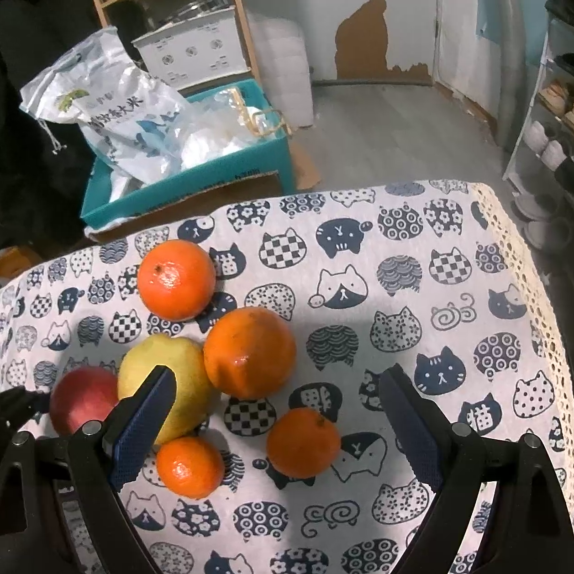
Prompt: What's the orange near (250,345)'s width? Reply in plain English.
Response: It measures about 6.2 centimetres.

